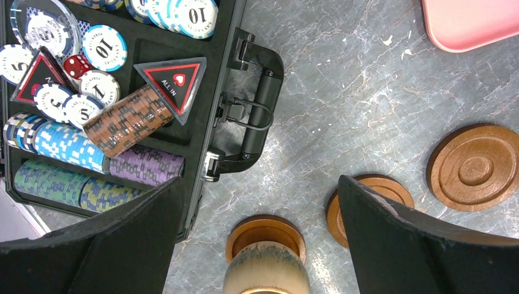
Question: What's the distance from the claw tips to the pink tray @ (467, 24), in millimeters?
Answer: 284mm

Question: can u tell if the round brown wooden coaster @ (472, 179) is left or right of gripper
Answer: right

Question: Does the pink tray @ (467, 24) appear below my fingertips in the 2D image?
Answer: no

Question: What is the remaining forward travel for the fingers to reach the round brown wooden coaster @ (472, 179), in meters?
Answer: 0.09m

